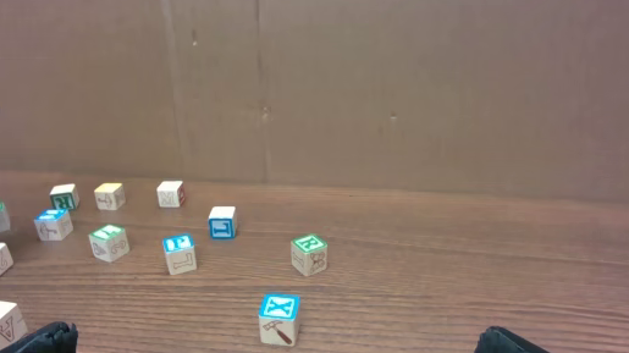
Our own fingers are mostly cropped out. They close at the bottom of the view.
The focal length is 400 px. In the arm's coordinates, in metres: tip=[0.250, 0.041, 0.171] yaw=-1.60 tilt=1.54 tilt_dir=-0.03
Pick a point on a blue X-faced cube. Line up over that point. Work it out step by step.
Blue X-faced cube: pixel (224, 213)
Where the gripper would land: below the image
Error right in the image ≈ -0.083 m
Error up in the image ≈ 0.365 m
Image right, in the arm's axes = (cos(yaw), sin(yaw)) = (cos(-1.60), sin(-1.60)) = (-0.029, -1.000)
Image up, in the arm's axes = (-sin(yaw), cos(yaw)) = (1.000, -0.029)
Move = error right * image right + error up * image up = -0.083 * (-0.029, -1.000) + 0.365 * (1.000, -0.029) = (0.367, 0.072) m
Goal = tip + move = (0.250, 0.041) + (0.367, 0.072) = (0.617, 0.113) m
Distance to move = sqrt(0.367^2 + 0.072^2) = 0.374 m
Already lined up (within 0.02 m)? 0.374 >= 0.02, so no
